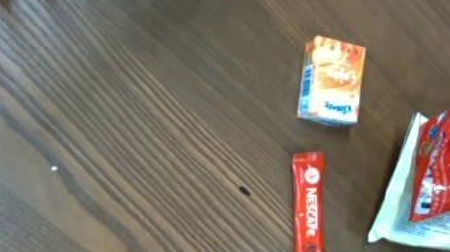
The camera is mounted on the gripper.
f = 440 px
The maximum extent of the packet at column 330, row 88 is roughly 7.8 cm.
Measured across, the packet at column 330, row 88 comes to 5.4 cm.
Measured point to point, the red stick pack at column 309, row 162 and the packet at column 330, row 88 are 7.1 cm apart.
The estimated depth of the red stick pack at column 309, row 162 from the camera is 41.3 cm.
